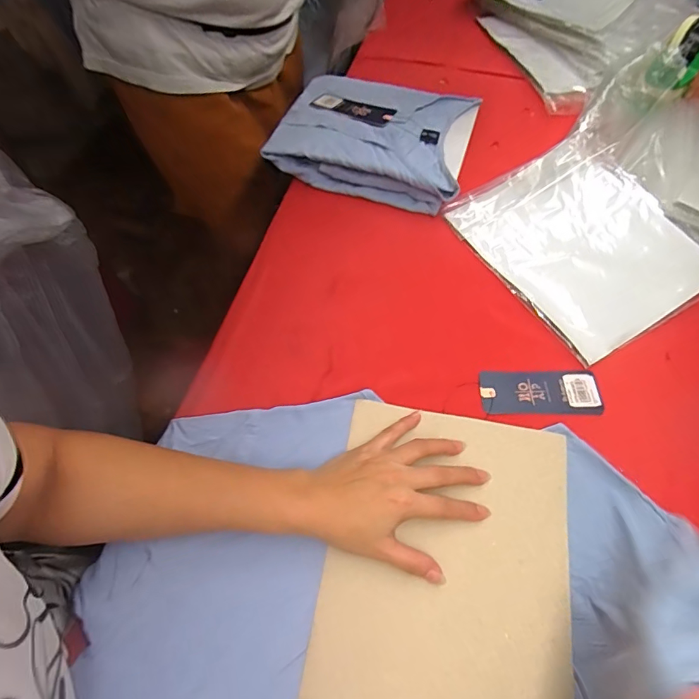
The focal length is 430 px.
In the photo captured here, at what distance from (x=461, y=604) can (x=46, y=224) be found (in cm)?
63.3

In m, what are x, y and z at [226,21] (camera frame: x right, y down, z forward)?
(-0.175, -0.468, 0.616)

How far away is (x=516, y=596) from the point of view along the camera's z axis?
355 millimetres

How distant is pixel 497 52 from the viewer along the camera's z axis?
2.492ft

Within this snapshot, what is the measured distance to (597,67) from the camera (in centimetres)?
71.2

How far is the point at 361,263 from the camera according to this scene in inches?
20.36

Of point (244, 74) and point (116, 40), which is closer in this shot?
point (116, 40)

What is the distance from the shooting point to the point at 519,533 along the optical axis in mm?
378

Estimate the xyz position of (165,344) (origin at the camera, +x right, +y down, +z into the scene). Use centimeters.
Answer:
(-63.3, -1.9, 149.2)

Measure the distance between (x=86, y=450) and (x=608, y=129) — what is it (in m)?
0.723

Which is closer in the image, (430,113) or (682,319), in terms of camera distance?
(682,319)

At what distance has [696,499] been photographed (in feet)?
1.331

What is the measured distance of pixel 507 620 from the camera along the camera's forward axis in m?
0.347

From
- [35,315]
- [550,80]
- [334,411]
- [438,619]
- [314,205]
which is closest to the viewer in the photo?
[438,619]

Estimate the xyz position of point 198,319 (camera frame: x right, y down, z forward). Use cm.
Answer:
(-52.3, -10.4, 150.1)

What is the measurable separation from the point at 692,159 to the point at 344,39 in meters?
0.512

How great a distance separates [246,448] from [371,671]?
20.7cm

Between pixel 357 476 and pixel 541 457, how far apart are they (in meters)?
0.178

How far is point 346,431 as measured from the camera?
42.2cm

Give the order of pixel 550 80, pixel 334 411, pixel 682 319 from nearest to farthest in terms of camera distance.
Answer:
pixel 334 411, pixel 682 319, pixel 550 80

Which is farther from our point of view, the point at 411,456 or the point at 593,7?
the point at 593,7

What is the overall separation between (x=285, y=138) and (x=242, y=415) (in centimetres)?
38.4

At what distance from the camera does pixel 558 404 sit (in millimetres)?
439
